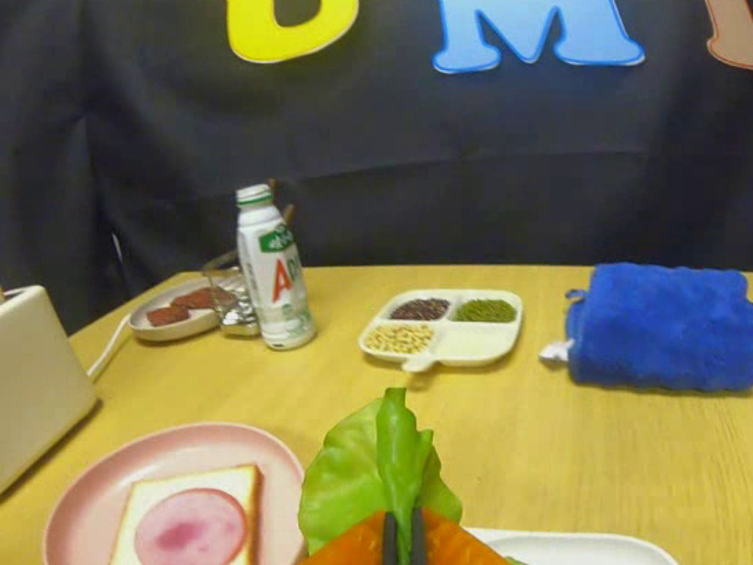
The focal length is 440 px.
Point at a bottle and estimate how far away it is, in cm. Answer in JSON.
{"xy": [264, 235], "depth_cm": 42.8}
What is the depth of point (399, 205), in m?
0.704
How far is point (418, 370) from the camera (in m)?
0.388
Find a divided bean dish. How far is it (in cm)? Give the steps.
Position in the image: (434, 325)
Edge pixels: (363, 330), (518, 330)
Size in pixels = 518 - 363 = 155 px
Real size ~ 16.0 cm
Depth = focal length * real size / size in pixels = 440 * 16.0 / 155 = 45.4 cm
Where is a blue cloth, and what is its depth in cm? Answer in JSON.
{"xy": [667, 331], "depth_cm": 31.5}
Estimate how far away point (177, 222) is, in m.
0.819
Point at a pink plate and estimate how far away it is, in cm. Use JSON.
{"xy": [204, 446], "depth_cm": 30.8}
